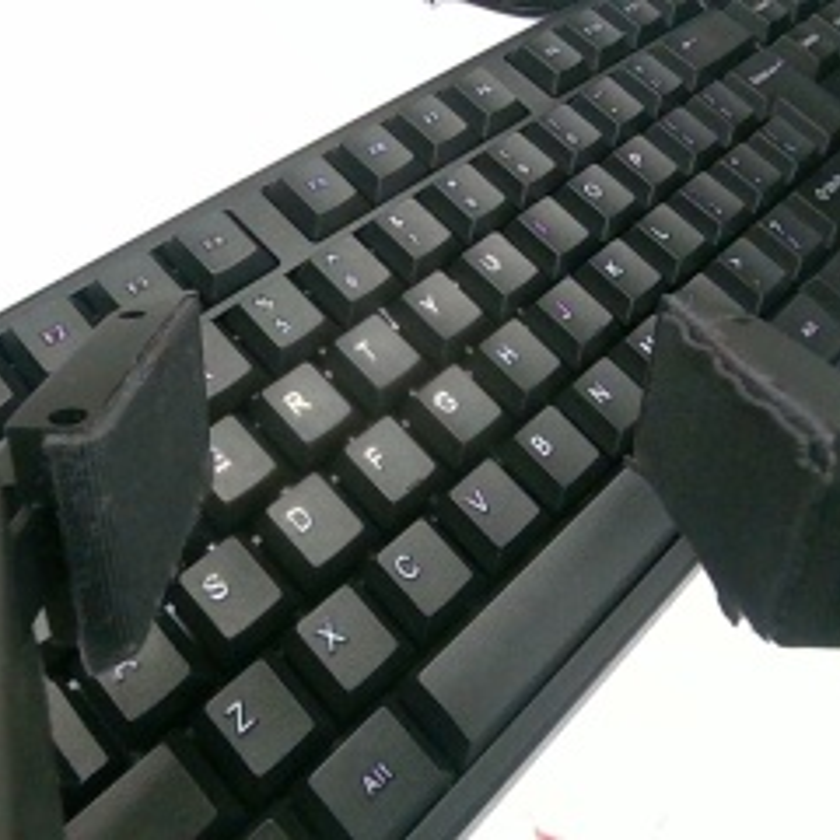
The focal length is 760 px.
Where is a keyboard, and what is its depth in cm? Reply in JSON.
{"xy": [463, 358], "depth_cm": 16.2}
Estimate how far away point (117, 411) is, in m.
0.08
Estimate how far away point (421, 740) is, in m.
0.13
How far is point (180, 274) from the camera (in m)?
0.16
